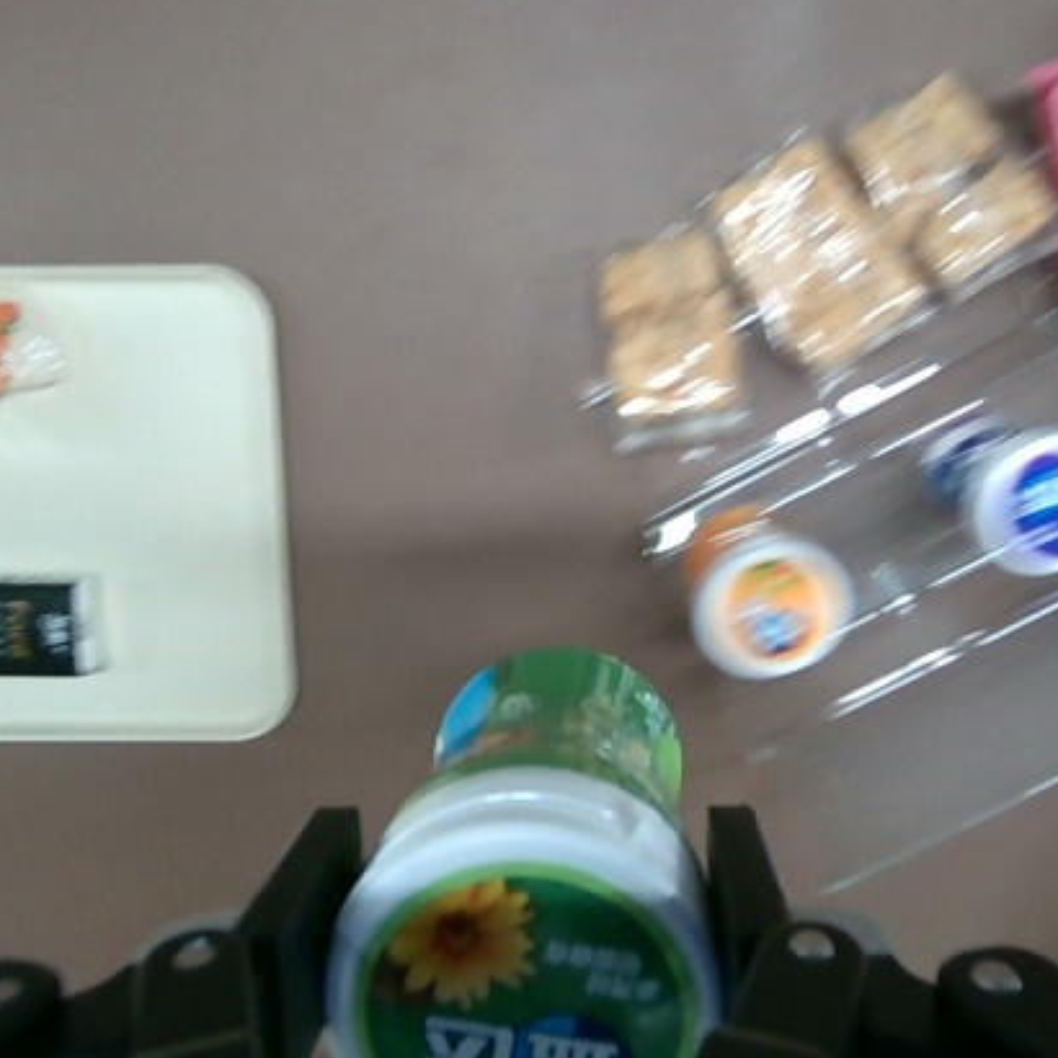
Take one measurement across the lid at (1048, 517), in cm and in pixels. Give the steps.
Real span ≈ 5.7 cm
Edges: (1048, 429), (1048, 574)
Span in the image = 574 - 429 = 145 px
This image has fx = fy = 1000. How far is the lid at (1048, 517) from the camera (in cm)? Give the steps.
Depth = focal length · real span / span in the image = 1000 · 5.7 / 145 = 39.3 cm
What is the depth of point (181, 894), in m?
0.602
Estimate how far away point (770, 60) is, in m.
0.519
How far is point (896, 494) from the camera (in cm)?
55.8
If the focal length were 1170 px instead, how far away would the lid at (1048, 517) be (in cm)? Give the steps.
Depth = focal length · real span / span in the image = 1170 · 5.7 / 145 = 46.0 cm
